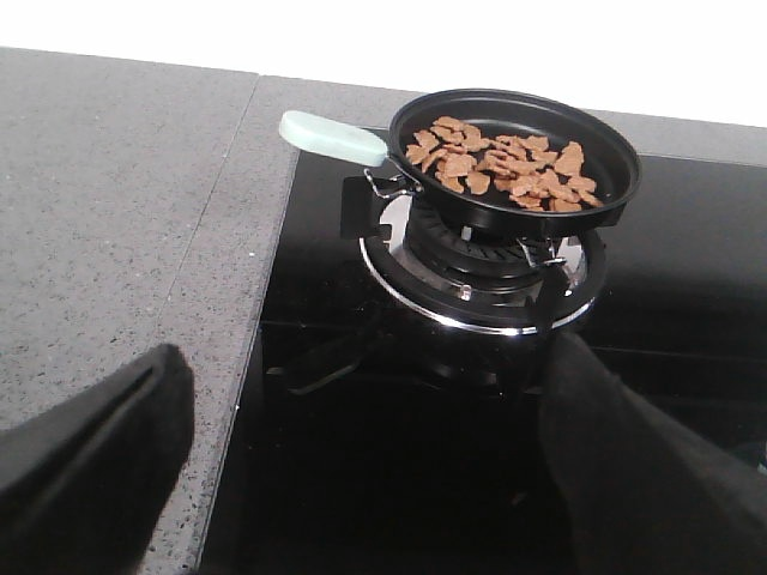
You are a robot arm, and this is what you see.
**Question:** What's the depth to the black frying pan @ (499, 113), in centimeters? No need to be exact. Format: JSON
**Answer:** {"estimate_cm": 45}

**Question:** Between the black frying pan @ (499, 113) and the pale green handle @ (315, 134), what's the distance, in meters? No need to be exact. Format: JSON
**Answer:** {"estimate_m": 0.19}

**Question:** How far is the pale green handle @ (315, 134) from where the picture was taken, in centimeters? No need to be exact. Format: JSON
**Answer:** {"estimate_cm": 31}

